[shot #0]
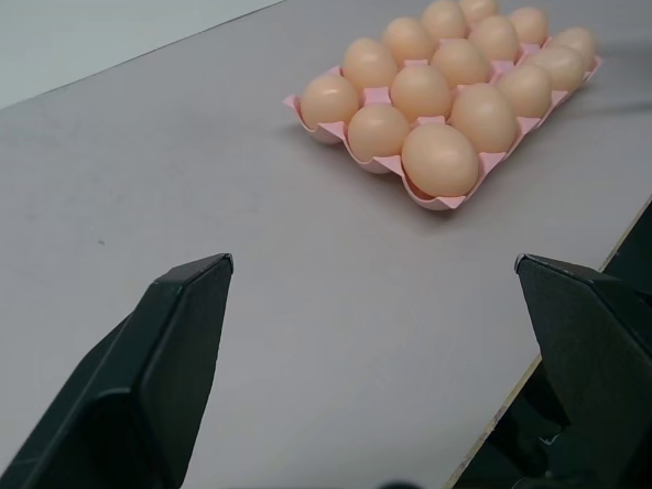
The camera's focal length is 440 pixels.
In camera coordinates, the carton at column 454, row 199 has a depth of 235 millimetres.
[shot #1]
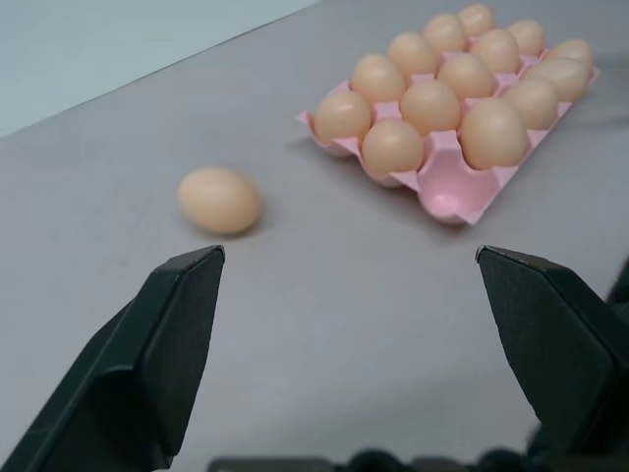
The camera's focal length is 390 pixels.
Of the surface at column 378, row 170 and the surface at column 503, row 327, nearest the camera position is the surface at column 503, row 327.
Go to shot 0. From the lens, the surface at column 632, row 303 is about 72 millimetres away.
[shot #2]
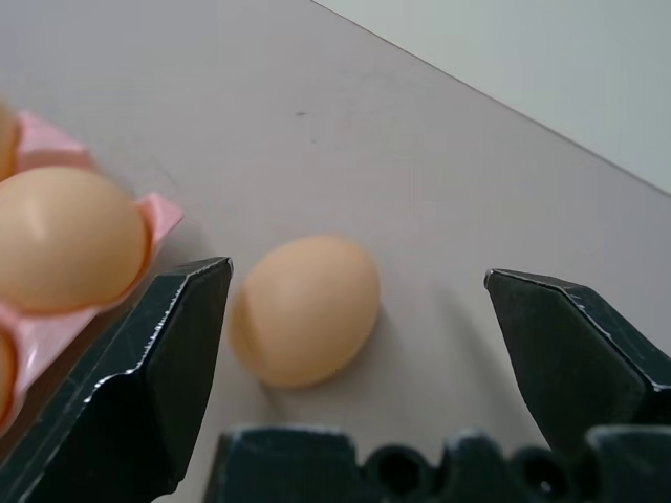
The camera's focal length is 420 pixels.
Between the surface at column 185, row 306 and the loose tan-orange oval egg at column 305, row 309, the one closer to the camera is the surface at column 185, row 306.
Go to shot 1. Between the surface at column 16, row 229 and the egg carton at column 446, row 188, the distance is 267 millimetres.
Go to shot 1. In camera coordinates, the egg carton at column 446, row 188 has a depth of 249 millimetres.
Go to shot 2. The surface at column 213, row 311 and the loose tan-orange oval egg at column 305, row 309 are 25 millimetres apart.
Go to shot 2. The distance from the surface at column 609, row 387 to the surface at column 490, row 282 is 41 millimetres.
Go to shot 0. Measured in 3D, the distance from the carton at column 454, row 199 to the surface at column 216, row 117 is 181 millimetres.
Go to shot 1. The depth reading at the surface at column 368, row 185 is 264 millimetres.
